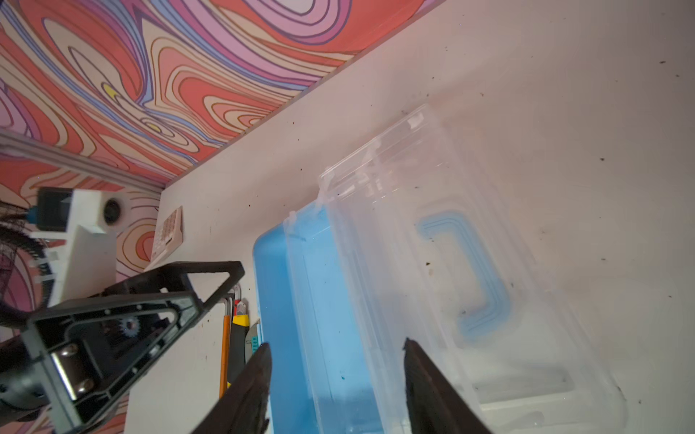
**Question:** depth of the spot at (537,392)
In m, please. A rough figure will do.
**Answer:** 0.23

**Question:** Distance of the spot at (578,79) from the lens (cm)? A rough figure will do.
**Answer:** 27

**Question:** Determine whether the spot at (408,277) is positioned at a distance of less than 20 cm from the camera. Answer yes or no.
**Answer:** No.

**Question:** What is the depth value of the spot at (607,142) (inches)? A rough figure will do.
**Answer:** 10

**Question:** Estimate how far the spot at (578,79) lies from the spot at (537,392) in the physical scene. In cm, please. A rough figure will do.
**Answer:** 31

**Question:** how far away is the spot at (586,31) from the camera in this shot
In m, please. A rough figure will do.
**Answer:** 0.27

